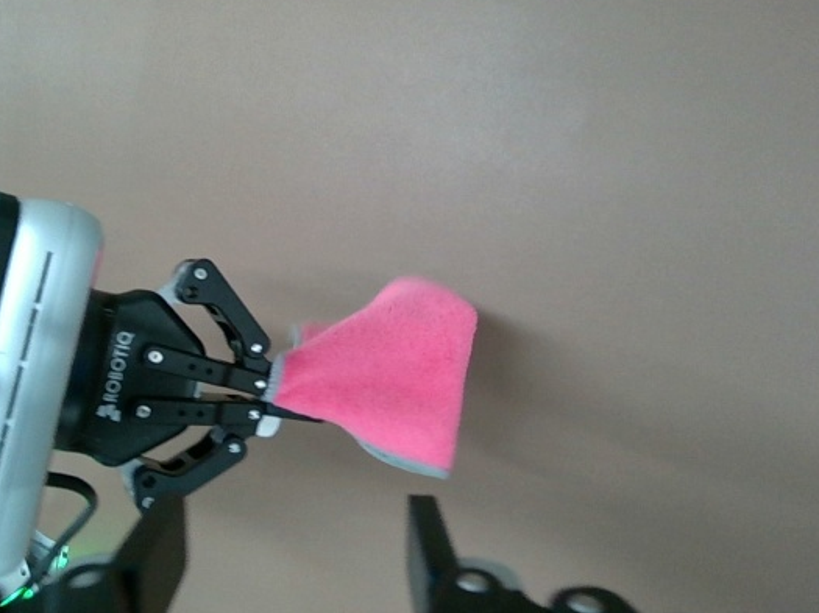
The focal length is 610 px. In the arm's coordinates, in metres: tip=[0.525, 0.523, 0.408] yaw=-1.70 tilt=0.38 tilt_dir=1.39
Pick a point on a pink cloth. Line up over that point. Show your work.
Pink cloth: at (397, 372)
Spot straight below the gripper: (447, 370)
Offset right in the picture ≈ -0.025 m
Offset up in the picture ≈ 0.003 m
Picture right, in the arm's axes = (cos(yaw), sin(yaw)) = (cos(-1.70), sin(-1.70)) = (-0.129, -0.992)
Picture up, in the arm's axes = (-sin(yaw), cos(yaw)) = (0.992, -0.129)
Move = offset right × picture right + offset up × picture up = -0.025 × (-0.129, -0.992) + 0.003 × (0.992, -0.129) = (0.006, 0.024) m
New position = tip + move = (0.525, 0.523) + (0.006, 0.024) = (0.531, 0.547) m
Length of the move = √(0.006² + 0.024²) = 0.025 m
Lined up before the move (within 0.02 m)? 0.025 ≥ 0.02, so no
